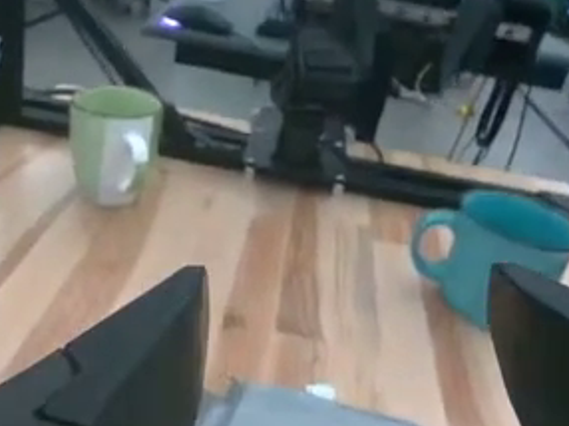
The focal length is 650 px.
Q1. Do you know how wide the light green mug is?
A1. Just about 83 millimetres.

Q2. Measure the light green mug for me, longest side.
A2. Estimated 120 millimetres.

